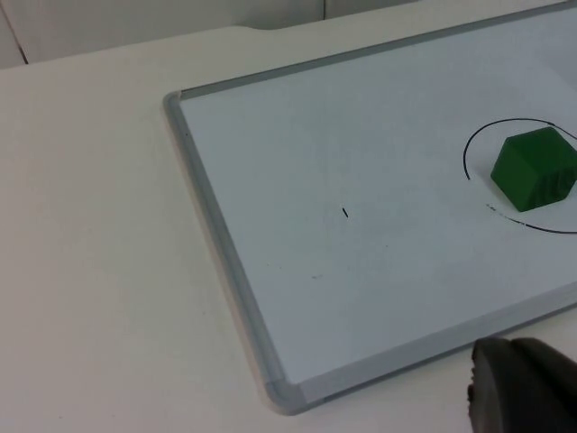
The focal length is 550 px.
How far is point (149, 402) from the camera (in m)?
0.395
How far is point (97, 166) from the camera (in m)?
0.556
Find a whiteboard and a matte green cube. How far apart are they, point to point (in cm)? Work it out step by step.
Whiteboard: pixel (371, 259), depth ≈ 47.2 cm
Matte green cube: pixel (535, 166), depth ≈ 47.3 cm
Difference across the image ≈ 16.0 cm
Depth difference = 47.3 − 47.2 = 0.1 cm
Total distance = √(difference across the image² + depth difference²) = √(16.0² + 0.1²) = 16.0 cm
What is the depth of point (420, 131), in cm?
57.9
